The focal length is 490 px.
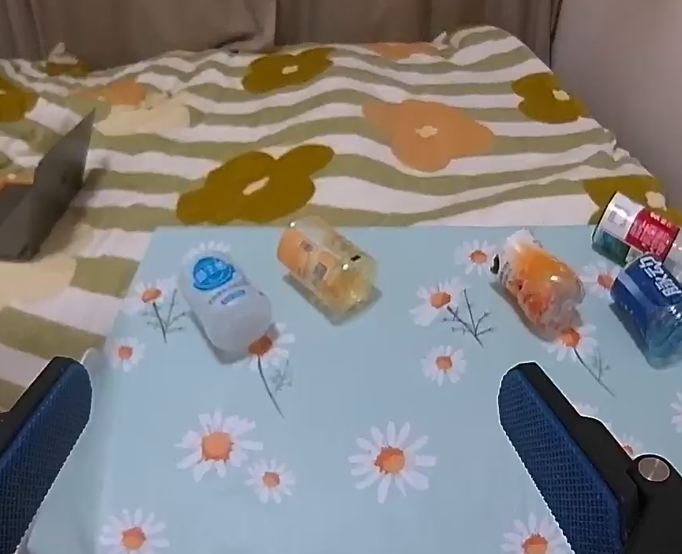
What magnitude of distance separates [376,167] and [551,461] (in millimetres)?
848

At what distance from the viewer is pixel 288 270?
493 mm

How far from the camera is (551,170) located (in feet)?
2.881

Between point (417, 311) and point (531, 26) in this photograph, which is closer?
point (417, 311)

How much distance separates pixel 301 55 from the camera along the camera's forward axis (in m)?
1.316

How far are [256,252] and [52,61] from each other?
4.982ft

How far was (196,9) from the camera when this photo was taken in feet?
4.358

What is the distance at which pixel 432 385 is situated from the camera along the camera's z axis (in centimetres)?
39.9

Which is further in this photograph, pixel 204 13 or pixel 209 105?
pixel 204 13

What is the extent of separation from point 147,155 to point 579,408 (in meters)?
0.965

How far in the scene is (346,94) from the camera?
3.544 ft

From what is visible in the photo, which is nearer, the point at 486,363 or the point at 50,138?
the point at 486,363

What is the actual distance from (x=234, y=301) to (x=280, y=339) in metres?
0.067

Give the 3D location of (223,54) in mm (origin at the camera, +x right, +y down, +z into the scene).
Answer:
(-357, -688, 1364)

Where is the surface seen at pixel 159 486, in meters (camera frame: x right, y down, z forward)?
(-0.133, 0.163, 0.329)

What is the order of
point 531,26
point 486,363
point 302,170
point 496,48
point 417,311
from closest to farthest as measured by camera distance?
point 486,363
point 417,311
point 302,170
point 496,48
point 531,26

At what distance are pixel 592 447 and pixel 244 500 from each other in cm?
30.4

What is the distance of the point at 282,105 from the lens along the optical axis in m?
1.120

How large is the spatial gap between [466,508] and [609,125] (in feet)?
4.159

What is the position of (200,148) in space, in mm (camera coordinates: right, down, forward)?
(-311, -282, 1018)

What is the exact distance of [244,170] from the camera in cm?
94.1

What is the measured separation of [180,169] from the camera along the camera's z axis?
37.89 inches

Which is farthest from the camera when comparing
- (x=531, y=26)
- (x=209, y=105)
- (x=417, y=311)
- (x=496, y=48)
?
(x=531, y=26)
